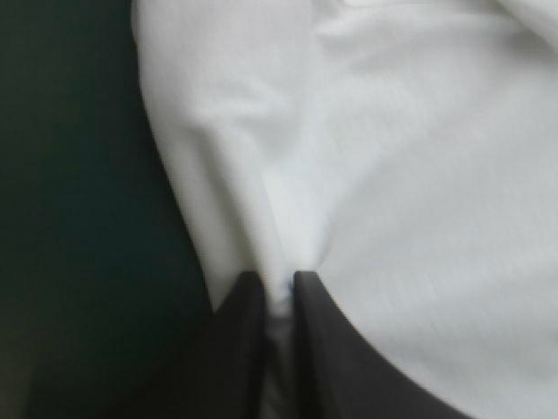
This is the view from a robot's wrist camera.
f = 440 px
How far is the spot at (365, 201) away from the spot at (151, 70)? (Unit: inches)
2.9
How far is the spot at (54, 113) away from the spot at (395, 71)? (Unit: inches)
4.1
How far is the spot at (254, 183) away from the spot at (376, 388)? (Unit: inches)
2.6
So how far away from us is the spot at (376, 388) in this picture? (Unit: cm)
6.9
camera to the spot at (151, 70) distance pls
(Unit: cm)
12.3
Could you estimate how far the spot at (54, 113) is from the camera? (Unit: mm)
129
